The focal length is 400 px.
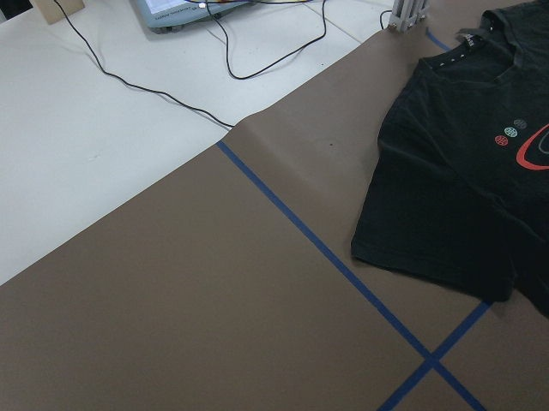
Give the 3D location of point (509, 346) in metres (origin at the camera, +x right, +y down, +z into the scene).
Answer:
(0.258, 0.153, 0.437)

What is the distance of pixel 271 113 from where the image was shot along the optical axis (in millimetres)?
610

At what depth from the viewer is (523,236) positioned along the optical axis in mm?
477

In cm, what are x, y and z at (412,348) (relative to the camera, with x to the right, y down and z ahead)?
(15.2, 15.6, 44.1)

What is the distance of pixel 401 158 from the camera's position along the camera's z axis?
549 mm

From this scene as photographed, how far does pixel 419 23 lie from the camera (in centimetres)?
68.3

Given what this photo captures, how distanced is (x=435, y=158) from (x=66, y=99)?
69.4cm

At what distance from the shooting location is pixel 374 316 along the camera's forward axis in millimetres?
460

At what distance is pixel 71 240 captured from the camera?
20.69 inches

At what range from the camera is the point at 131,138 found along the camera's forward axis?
2.409 feet

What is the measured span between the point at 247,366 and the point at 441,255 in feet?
0.869

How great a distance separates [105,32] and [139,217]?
56.3 centimetres

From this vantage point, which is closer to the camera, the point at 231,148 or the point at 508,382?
the point at 508,382

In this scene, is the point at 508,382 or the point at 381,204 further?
the point at 381,204

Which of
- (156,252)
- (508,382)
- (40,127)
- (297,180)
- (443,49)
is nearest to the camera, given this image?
(508,382)

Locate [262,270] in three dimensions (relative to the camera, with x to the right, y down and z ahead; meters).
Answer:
(-0.015, 0.077, 0.493)

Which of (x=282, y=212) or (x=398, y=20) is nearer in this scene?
(x=282, y=212)

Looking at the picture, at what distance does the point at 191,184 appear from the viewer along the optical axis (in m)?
0.556

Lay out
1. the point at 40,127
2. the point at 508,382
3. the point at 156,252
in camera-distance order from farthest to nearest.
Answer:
1. the point at 40,127
2. the point at 156,252
3. the point at 508,382

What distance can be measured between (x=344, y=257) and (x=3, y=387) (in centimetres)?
41.8

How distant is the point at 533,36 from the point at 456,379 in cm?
57.7

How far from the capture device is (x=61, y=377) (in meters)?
0.445
